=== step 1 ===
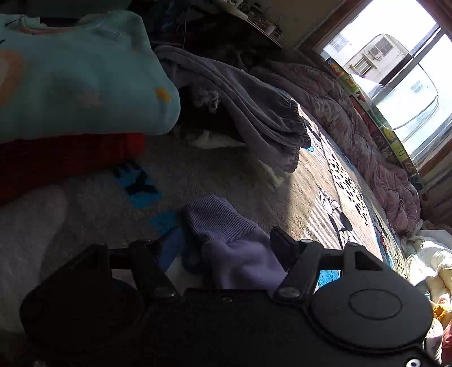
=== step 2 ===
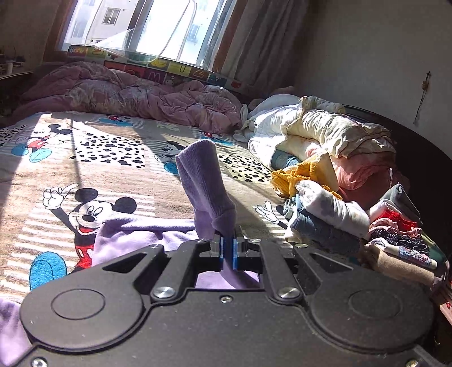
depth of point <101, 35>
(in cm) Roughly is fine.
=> 108 centimeters
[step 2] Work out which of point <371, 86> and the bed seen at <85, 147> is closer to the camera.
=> the bed seen at <85, 147>
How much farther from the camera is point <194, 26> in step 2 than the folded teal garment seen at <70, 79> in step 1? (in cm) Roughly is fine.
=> 127 centimeters
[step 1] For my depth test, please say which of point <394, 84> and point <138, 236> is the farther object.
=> point <394, 84>
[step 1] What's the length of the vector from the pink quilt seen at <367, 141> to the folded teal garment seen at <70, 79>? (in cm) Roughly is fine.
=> 165 centimeters
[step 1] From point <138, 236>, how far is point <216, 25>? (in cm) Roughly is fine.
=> 174 centimeters
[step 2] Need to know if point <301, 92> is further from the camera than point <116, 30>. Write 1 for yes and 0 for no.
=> 1
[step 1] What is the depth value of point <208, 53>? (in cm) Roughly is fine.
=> 139 centimeters
